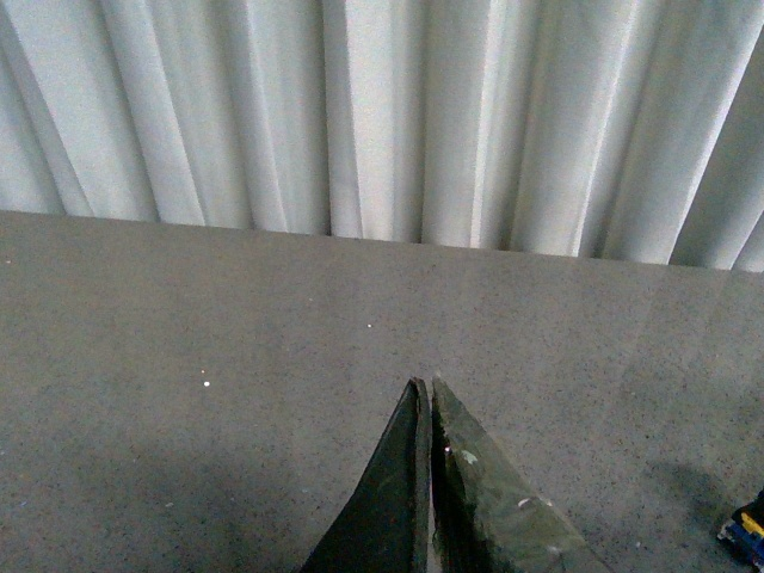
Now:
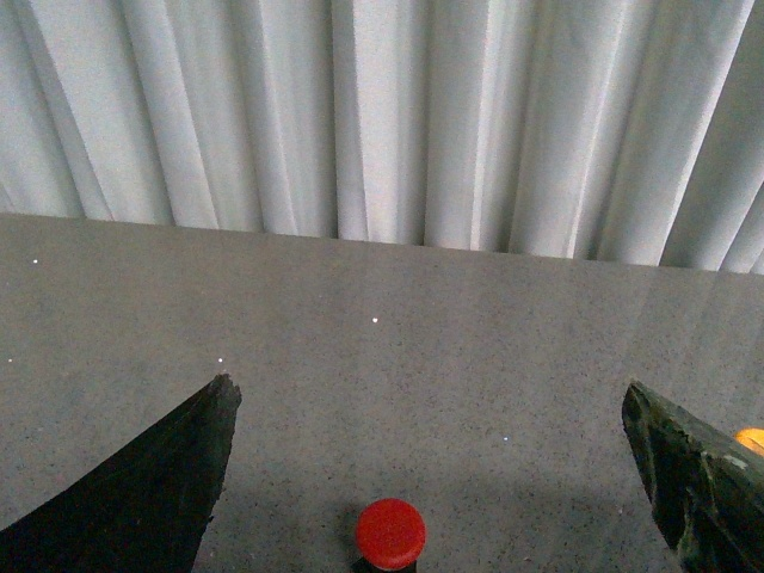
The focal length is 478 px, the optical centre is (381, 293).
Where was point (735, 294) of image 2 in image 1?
[751, 295]
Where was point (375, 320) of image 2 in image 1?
[369, 326]
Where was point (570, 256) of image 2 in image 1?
[575, 254]
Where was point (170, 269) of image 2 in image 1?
[153, 270]
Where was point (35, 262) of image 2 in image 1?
[8, 262]
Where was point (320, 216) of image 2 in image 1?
[312, 213]
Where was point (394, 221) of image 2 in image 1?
[390, 217]
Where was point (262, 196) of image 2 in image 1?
[250, 192]
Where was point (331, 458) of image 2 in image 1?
[320, 484]
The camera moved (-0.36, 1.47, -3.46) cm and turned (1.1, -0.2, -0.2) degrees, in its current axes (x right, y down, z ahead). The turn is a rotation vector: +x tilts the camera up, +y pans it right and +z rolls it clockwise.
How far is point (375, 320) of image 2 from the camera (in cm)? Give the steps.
In image 1: (369, 326)
Lens distortion: small
With the camera's turn undone = (369, 326) rotated by (-1.1, 0.2, 0.2) degrees = (371, 335)
Disparity in y = 335 - 320 = 15 px
Pixels from centre = 335 - 293 = 42 px
Depth = (focal length * move down - pixels from centre * move ahead) / disparity = (478 * 1.47 - 42 * (-3.46)) / 15 = (702.66 - (-145.32)) / 15 = 847.98 / 15 = 56.5 cm
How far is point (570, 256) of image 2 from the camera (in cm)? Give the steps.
In image 1: (575, 254)
Lens distortion: small
With the camera's turn undone = (575, 254) rotated by (-1.1, 0.2, 0.2) degrees = (577, 264)
Disparity in y = 264 - 256 = 8 px, too small to triangulate
Estimated depth ~ 70.5 cm
